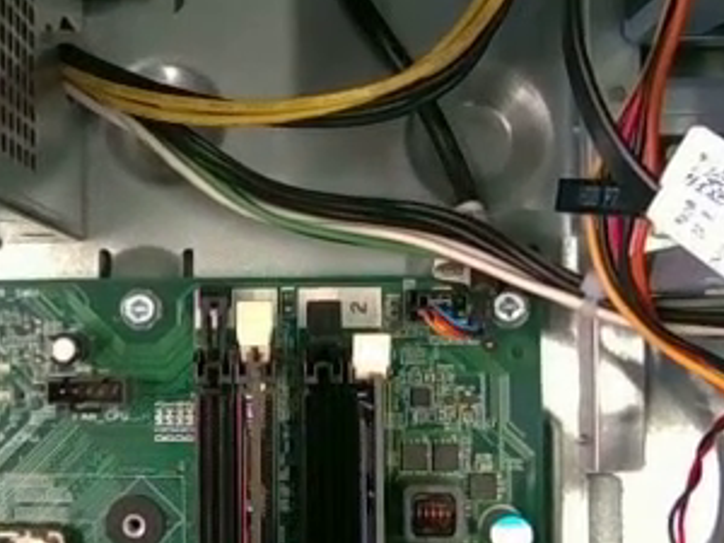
- Camera distance of the white latch near (254, 317), in cm? Answer in JSON.
- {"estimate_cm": 17.2}
- How distant is the white latch near (254, 317) from the spot at pixel (459, 90), in cm? Answer in JSON.
- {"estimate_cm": 7.0}
- What's the range from the camera to the spot at pixel (346, 365), in cm? Answer in JSON.
- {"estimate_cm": 17.9}
- Between the spot at pixel (129, 363) and the spot at pixel (30, 372), how far is it, in cm? Answer in JSON.
- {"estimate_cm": 2.0}
- Distance of the spot at pixel (457, 201) from the lens, in cm? Answer in JSON.
- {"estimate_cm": 20.2}
